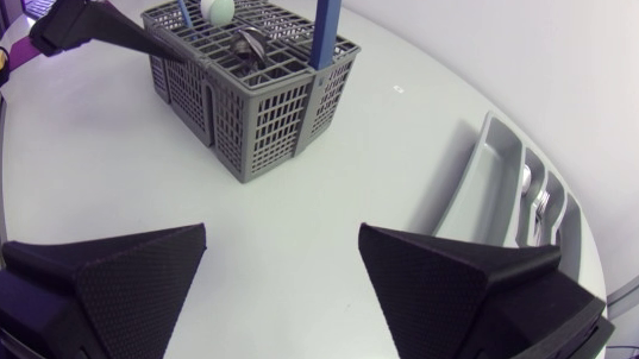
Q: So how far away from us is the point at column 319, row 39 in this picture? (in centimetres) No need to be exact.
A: about 18 centimeters
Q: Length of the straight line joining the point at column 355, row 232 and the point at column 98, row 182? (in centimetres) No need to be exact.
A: about 28 centimeters
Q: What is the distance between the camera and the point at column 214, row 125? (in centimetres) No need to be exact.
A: about 23 centimeters
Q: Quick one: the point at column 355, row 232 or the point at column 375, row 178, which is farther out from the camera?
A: the point at column 375, row 178
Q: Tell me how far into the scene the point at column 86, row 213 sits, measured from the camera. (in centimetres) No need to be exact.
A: about 19 centimeters
